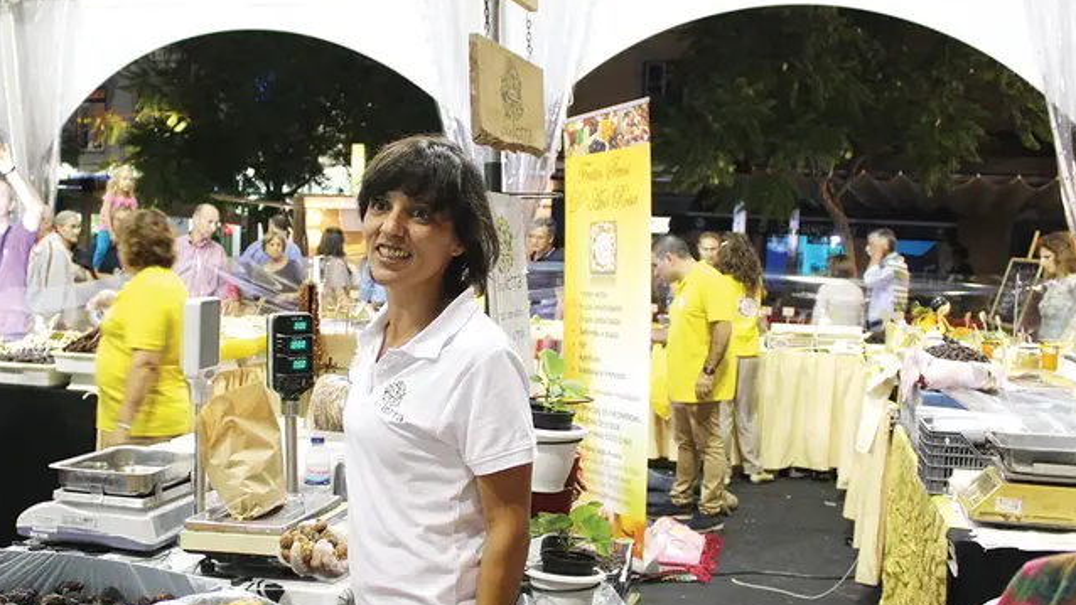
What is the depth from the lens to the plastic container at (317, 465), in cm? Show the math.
Edge pixels: (318, 434), (318, 488)
Actual size parallel to the image plane ≈ 14.5 cm
Apparent size = 488 - 434 = 54 px
Focal length ≈ 1160 px
Distance = focal length * actual size / apparent size = 1160 * 14.5 / 54 = 311.5 cm
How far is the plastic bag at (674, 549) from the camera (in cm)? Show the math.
Edge pixels: (634, 560), (701, 560)
Actual size parallel to the image plane ≈ 32.1 cm
Apparent size = 701 - 634 = 67 px
Distance = focal length * actual size / apparent size = 1160 * 32.1 / 67 = 555.8 cm
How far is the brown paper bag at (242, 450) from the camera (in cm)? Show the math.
Edge pixels: (235, 386), (253, 519)
Actual size parallel to the image plane ≈ 30.4 cm
Apparent size = sqrt((253 - 235)^2 + (519 - 386)^2) = 134 px
Distance = focal length * actual size / apparent size = 1160 * 30.4 / 134 = 263.2 cm
